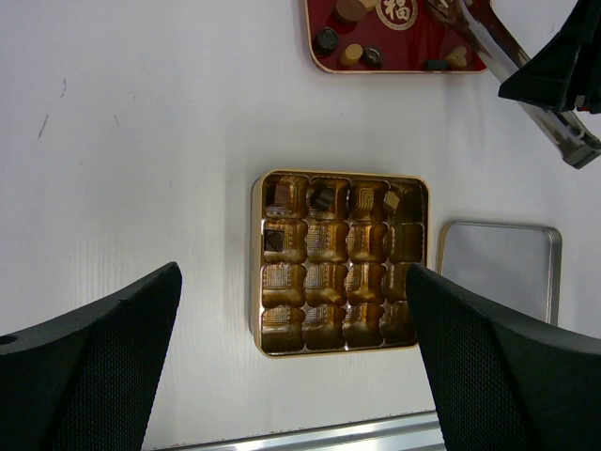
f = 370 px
**Question:** Is the distance from the camera to pixel (181, 179) smaller than the distance from the camera to pixel (59, 342)?
**Answer:** no

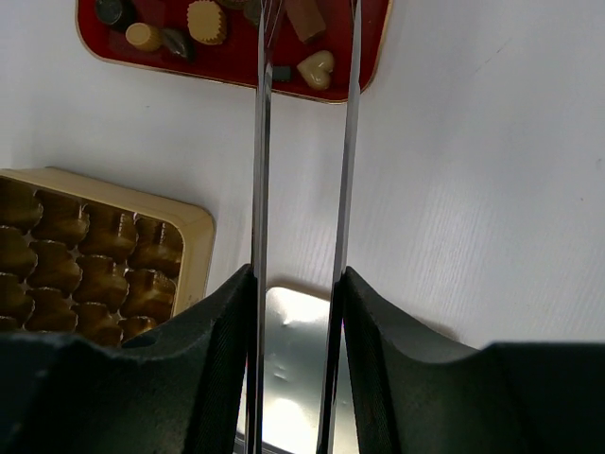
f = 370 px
**Question:** Is the distance from the camera to pixel (561, 303) smaller than the distance from the camera to pixel (579, 392)?
**Answer:** no

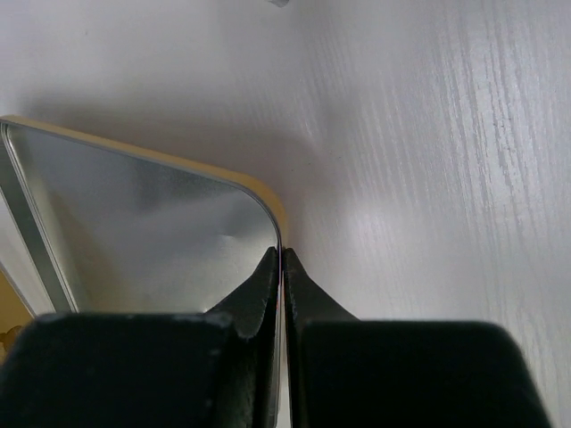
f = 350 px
**Question:** Is the distance from the camera to pixel (486, 183) smaller than the distance from the camera to pixel (174, 251)?
**Answer:** yes

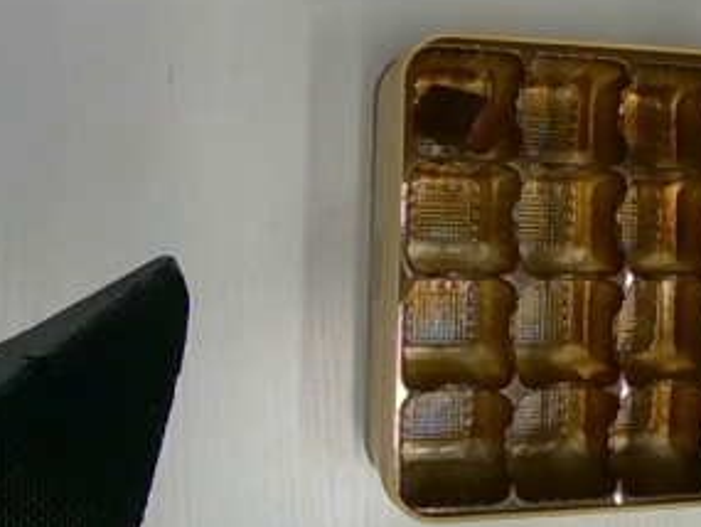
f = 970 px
**Question:** Is the distance from the camera to pixel (335, 515) smaller than the distance from the camera to pixel (148, 400)?
**Answer:** no

